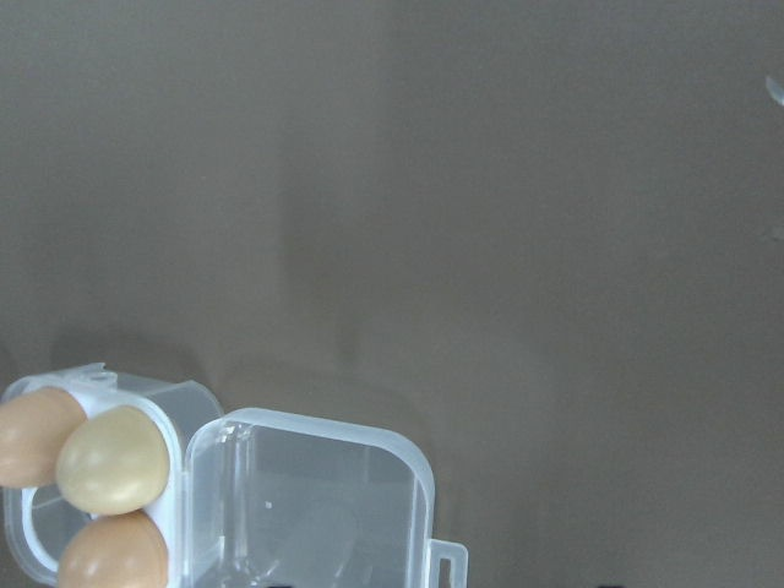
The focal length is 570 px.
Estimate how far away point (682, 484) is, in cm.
19.8
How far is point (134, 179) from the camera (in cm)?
26.6
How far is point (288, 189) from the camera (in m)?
0.238
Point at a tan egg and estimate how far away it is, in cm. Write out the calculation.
Position in the image: (39, 419)
Edges: (42, 388), (42, 485)
Size in pixels = 485 - 388 = 97 px
Actual size ~ 4.1 cm
Distance = focal length * actual size / size in pixels = 570 * 4.1 / 97 = 24.1 cm
